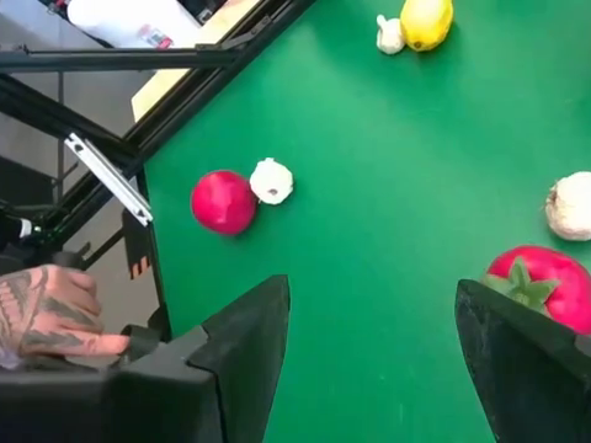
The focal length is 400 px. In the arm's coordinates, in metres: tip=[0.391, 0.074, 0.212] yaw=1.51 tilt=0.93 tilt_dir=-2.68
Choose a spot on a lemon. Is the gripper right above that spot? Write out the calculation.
Lemon: at (429, 36)
Where the gripper would land: (527, 354)
Gap right in the picture ~ -0.033 m
Gap up in the picture ~ 0.289 m
Picture right, in the arm's axes = (cos(yaw), sin(yaw)) = (cos(1.51), sin(1.51)) = (0.061, 0.998)
Picture up, in the arm's axes = (-sin(yaw), cos(yaw)) = (-0.998, 0.061)
Move = gap right * picture right + gap up * picture up = -0.033 * (0.061, 0.998) + 0.289 * (-0.998, 0.061) = (-0.290, -0.015) m
New position = tip + move = (0.391, 0.074) + (-0.290, -0.015) = (0.101, 0.059) m
Length of the move = sqrt((-0.290)**2 + (-0.015)**2) = 0.290 m
Lined up (within 0.02 m)? 0.290 >= 0.02, so no
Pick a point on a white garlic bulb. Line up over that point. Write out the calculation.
White garlic bulb: at (272, 177)
Where the gripper would land: (527, 354)
Gap right in the picture ~ -0.204 m
Gap up in the picture ~ 0.180 m
Picture right, in the arm's axes = (cos(yaw), sin(yaw)) = (cos(1.51), sin(1.51)) = (0.061, 0.998)
Picture up, in the arm's axes = (-sin(yaw), cos(yaw)) = (-0.998, 0.061)
Move = gap right * picture right + gap up * picture up = -0.204 * (0.061, 0.998) + 0.180 * (-0.998, 0.061) = (-0.192, -0.193) m
New position = tip + move = (0.391, 0.074) + (-0.192, -0.193) = (0.199, -0.119) m
Length of the move = sqrt((-0.192)**2 + (-0.193)**2) = 0.272 m
Lined up before the move (within 0.02 m)? 0.272 >= 0.02, so no
